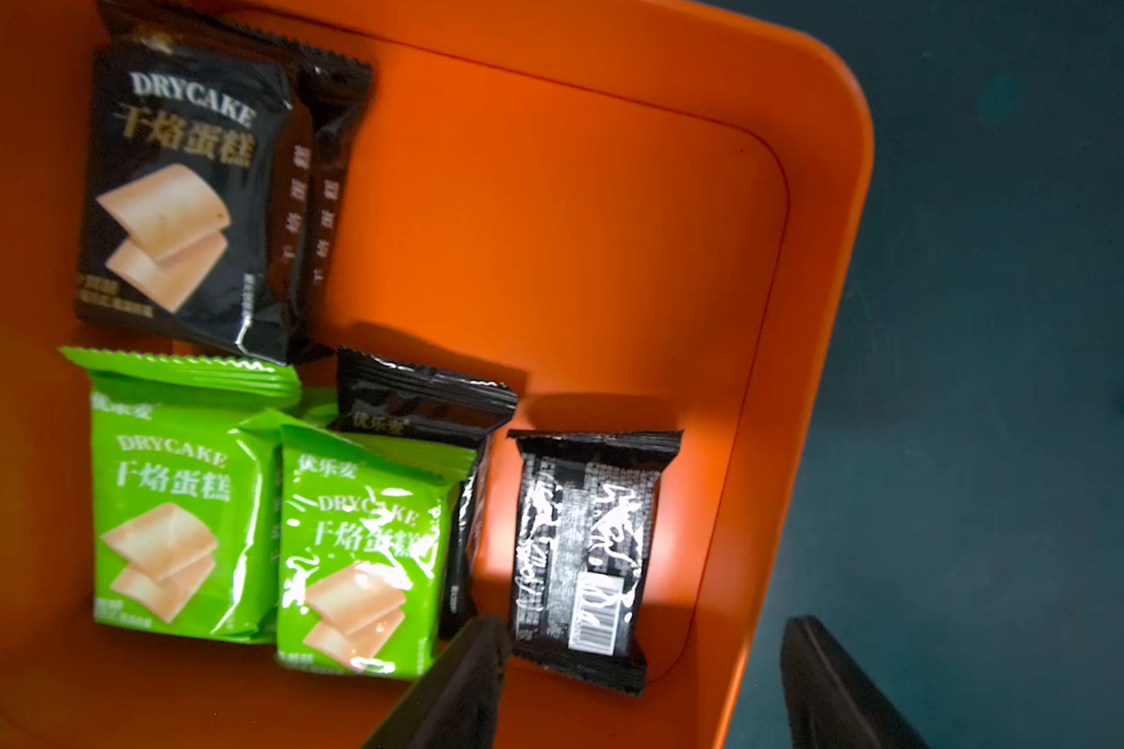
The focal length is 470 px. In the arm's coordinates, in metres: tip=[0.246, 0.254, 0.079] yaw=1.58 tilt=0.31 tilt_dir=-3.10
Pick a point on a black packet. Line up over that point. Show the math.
Black packet: at (588, 494)
Spot straight below the gripper: (627, 533)
Gap right in the picture ≈ -0.012 m
Gap up in the picture ≈ 0.012 m
Picture right, in the arm's axes = (cos(yaw), sin(yaw)) = (cos(1.58), sin(1.58)) = (-0.009, 1.000)
Picture up, in the arm's axes = (-sin(yaw), cos(yaw)) = (-1.000, -0.009)
Move = gap right × picture right + gap up × picture up = -0.012 × (-0.009, 1.000) + 0.012 × (-1.000, -0.009) = (-0.012, -0.012) m
Goal = tip + move = (0.246, 0.254) + (-0.012, -0.012) = (0.234, 0.242) m
Distance to move = √((-0.012)² + (-0.012)²) = 0.017 m
Already lined up (within 0.02 m)? 0.017 < 0.02, so yes
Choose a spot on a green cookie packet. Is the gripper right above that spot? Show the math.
Green cookie packet: at (188, 420)
Spot straight below the gripper: (627, 533)
Gap right in the picture ≈ -0.118 m
Gap up in the picture ≈ 0.037 m
Picture right, in the arm's axes = (cos(yaw), sin(yaw)) = (cos(1.58), sin(1.58)) = (-0.009, 1.000)
Picture up, in the arm's axes = (-sin(yaw), cos(yaw)) = (-1.000, -0.009)
Move = gap right × picture right + gap up × picture up = -0.118 × (-0.009, 1.000) + 0.037 × (-1.000, -0.009) = (-0.036, -0.118) m
Goal = tip + move = (0.246, 0.254) + (-0.036, -0.118) = (0.210, 0.136) m
Distance to move = √((-0.036)² + (-0.118)²) = 0.123 m
Lined up (within 0.02 m)? 0.123 ≥ 0.02, so no
